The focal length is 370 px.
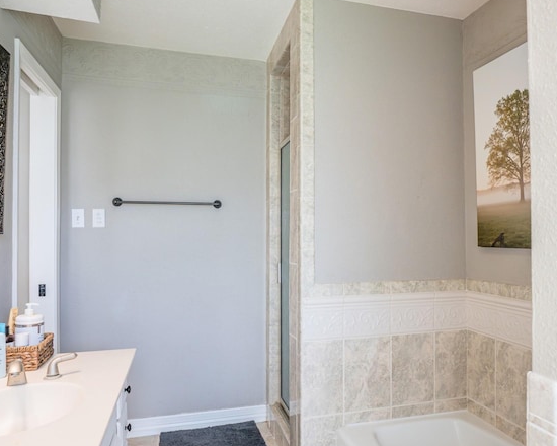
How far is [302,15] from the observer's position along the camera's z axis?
1862 millimetres

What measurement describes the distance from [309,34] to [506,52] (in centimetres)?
94

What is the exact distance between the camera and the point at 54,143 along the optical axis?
210cm

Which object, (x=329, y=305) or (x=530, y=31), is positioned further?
(x=329, y=305)

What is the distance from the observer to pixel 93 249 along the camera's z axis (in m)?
2.26

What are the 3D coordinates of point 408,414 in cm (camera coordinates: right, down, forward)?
(68, 100, 195)

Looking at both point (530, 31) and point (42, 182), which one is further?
point (42, 182)

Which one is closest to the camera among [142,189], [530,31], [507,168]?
[530,31]

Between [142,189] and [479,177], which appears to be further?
[142,189]

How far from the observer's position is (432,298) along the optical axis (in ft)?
6.61

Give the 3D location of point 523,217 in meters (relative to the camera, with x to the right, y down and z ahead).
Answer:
(1.10, -0.02, 1.72)

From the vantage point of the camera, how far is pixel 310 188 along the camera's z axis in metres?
1.84

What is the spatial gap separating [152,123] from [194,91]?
1.16ft

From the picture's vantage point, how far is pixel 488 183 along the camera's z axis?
6.25 ft

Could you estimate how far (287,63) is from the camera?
91.5 inches

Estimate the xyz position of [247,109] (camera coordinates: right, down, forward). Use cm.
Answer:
(-21, -77, 256)

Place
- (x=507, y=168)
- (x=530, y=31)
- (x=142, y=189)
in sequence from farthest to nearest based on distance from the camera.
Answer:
(x=142, y=189)
(x=507, y=168)
(x=530, y=31)

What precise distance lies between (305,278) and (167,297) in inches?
40.6

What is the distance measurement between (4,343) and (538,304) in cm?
154

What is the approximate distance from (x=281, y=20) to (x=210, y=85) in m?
0.65

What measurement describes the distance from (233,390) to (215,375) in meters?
0.17

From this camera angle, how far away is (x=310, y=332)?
1822 mm

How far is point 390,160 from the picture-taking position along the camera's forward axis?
197cm
